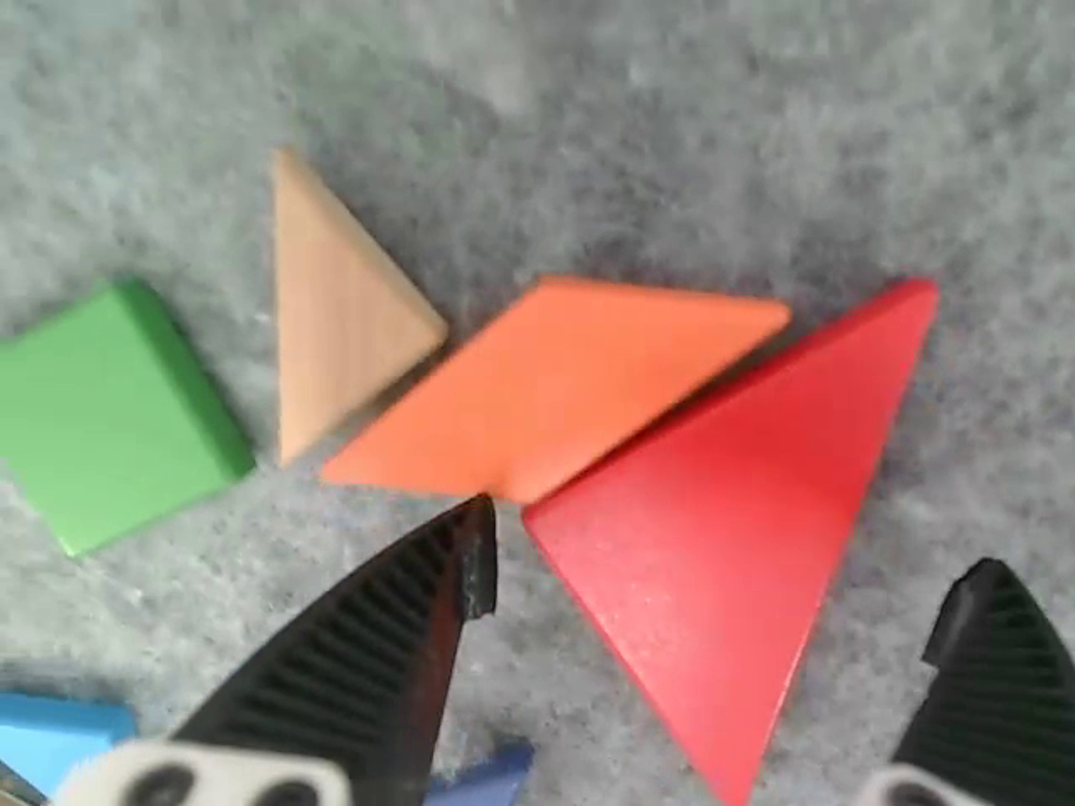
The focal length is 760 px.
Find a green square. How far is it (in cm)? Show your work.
Pixel: (110, 413)
Endpoints: (53, 318), (161, 516)
Apparent size = √((161 − 53)² + (516 − 318)²) = 226 px
Physical size ≈ 3.7 cm
Distance from the camera = focal length × physical size / apparent size = 760 × 3.7 / 226 = 12.4 cm
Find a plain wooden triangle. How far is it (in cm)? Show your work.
Pixel: (335, 319)
Endpoints: (276, 305), (429, 302)
Apparent size = √((429 − 276)² + (305 − 302)²) = 153 px
Physical size ≈ 2.5 cm
Distance from the camera = focal length × physical size / apparent size = 760 × 2.5 / 153 = 12.4 cm
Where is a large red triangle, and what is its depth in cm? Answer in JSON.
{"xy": [758, 489], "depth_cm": 12.3}
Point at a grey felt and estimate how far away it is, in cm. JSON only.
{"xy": [707, 135], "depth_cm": 11.3}
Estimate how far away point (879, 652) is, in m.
0.136
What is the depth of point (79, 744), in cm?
15.3
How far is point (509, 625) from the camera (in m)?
0.142
